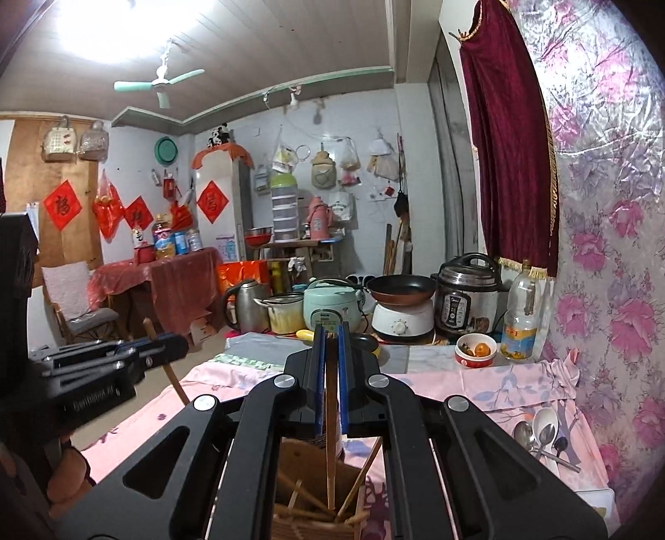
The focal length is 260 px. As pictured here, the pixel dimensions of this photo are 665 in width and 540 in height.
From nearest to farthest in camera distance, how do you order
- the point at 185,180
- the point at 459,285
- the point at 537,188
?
the point at 537,188, the point at 459,285, the point at 185,180

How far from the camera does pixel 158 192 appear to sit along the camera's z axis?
2360mm

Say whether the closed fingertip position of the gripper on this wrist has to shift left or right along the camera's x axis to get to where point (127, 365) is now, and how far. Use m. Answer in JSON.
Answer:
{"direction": "left", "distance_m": 0.109}

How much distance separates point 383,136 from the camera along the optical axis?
2.169 m

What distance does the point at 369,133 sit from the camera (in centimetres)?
219.9

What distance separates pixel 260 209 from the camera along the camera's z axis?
2589 millimetres

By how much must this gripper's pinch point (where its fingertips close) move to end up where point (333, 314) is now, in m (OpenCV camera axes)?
(0.000, 0.128, 0.735)

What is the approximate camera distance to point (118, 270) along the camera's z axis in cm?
140.0

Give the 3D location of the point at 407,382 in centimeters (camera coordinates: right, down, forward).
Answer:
(18.0, 27.9, 54.9)

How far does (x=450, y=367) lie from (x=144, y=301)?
2.154m

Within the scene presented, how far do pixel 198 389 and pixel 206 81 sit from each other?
7.452 ft

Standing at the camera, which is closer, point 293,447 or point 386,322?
point 293,447

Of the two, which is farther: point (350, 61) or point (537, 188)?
point (350, 61)

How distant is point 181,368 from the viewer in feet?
4.957

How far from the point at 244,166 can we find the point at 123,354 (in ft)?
8.820

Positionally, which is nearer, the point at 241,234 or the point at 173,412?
the point at 173,412

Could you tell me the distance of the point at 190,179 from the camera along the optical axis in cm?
271.0

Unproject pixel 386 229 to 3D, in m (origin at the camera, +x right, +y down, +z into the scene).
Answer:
(0.506, -0.344, 2.372)

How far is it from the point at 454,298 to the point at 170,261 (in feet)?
5.740

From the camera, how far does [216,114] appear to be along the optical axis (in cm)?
221.6

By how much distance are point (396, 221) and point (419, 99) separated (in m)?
1.205

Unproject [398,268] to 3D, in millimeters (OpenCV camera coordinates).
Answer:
(610, 22, 2316)

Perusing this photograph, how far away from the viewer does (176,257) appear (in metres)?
1.662

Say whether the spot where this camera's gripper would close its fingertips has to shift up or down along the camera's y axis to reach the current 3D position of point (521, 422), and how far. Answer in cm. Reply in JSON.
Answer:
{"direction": "down", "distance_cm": 25.9}

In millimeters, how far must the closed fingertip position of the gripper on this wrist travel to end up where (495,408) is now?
511

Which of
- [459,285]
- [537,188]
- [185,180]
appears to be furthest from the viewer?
[185,180]

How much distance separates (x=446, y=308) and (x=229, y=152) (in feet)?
7.681
